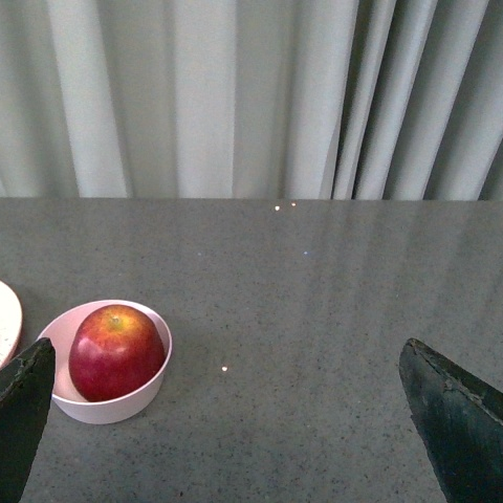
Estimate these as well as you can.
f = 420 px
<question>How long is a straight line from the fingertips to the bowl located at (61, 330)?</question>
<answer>33.1 cm</answer>
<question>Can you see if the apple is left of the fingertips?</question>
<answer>yep</answer>
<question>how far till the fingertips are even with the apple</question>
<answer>17.5 cm</answer>
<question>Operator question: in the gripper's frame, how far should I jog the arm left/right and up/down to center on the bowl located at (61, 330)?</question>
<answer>left 13.5 cm and down 19.2 cm</answer>
